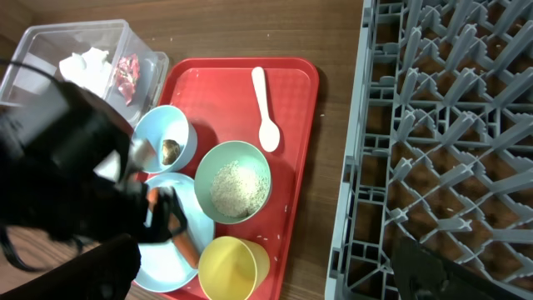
### How far are the pincers' tips from the spoon at (269, 130)?
about 33.7 cm

